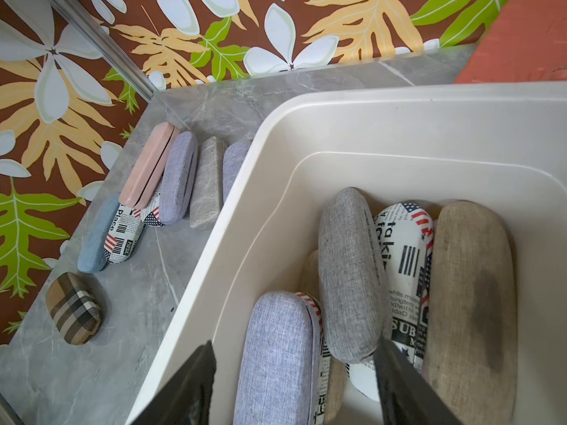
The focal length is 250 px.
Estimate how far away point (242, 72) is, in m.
0.60
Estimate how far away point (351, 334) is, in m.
0.18
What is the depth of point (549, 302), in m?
0.16
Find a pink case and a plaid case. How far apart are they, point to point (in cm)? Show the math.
Pink case: at (150, 165), depth ≈ 44.2 cm
Plaid case: at (71, 304), depth ≈ 42.1 cm
Gap in the image plane ≈ 25.7 cm
Depth gap = 44.2 - 42.1 = 2.1 cm
Distance = √(gap in the image plane² + depth gap²) = √(25.7² + 2.1²) = 25.8 cm
